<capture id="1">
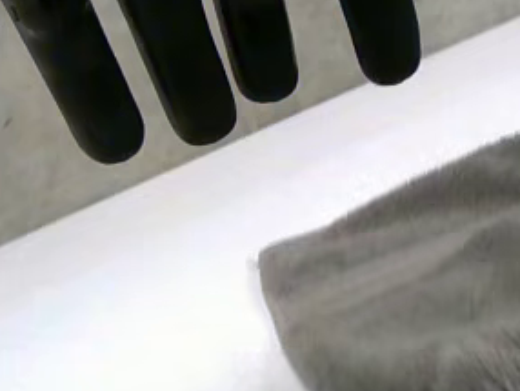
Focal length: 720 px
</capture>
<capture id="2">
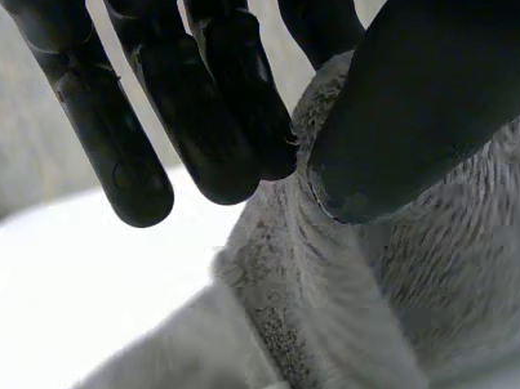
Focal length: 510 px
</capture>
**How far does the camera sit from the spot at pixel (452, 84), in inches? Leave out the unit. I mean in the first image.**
26.2

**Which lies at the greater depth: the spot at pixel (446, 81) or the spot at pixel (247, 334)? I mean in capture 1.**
spot at pixel (446, 81)

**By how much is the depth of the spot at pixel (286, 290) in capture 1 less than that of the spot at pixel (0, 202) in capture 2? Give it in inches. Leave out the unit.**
12.1

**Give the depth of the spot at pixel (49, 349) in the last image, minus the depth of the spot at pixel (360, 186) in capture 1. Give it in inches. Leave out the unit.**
-5.4

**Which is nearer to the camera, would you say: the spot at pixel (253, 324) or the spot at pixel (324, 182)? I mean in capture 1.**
spot at pixel (253, 324)

